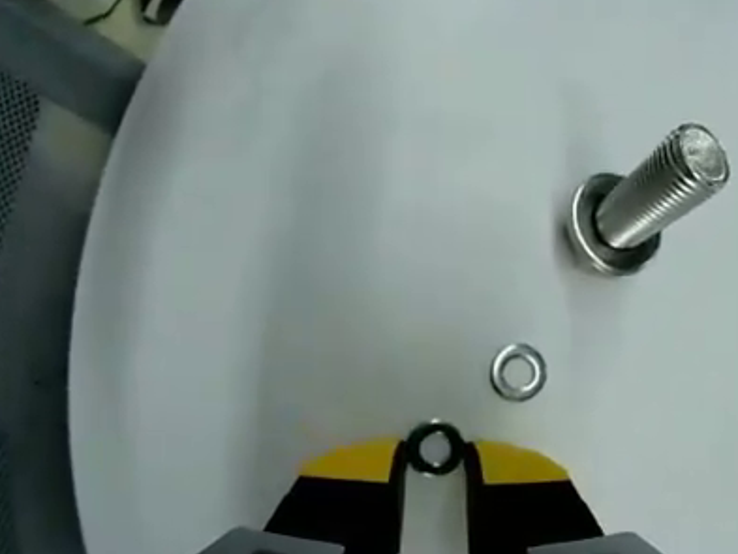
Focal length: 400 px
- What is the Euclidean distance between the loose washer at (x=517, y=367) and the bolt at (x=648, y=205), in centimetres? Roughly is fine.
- 7 centimetres
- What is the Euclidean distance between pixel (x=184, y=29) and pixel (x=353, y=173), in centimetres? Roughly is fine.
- 16 centimetres
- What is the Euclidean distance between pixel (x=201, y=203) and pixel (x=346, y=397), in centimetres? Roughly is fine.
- 10 centimetres
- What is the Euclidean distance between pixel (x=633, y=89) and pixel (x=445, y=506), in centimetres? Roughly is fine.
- 20 centimetres
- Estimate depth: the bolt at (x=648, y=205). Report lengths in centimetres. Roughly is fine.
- 9 centimetres
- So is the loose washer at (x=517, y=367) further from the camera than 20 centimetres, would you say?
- no
